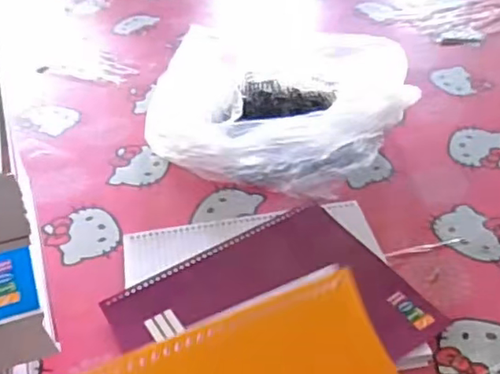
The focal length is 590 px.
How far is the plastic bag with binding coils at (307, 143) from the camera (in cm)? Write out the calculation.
Edge pixels: (147, 100), (405, 115)
Physical size: about 31.3 cm
Size in the image = sqrt((405 - 147)^2 + (115 - 100)^2) = 258 px
Depth = focal length * physical size / size in the image = 590 * 31.3 / 258 = 71.6 cm
